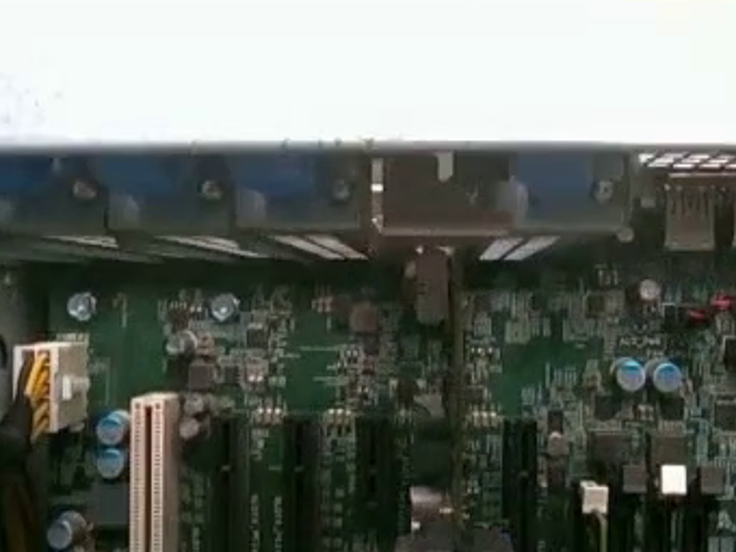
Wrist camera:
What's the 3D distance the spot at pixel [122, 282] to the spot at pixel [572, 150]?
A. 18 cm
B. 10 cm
A.

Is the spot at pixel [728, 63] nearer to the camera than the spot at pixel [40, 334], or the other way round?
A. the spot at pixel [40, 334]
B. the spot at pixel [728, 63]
B.

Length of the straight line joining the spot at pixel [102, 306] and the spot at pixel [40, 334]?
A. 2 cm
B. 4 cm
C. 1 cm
A.

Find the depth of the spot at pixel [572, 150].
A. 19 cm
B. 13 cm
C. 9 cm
C.

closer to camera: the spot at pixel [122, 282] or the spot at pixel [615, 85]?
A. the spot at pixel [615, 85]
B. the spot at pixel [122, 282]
A.

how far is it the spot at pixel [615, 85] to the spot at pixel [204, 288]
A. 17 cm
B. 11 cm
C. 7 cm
A.

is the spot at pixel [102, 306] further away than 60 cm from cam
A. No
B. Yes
A.

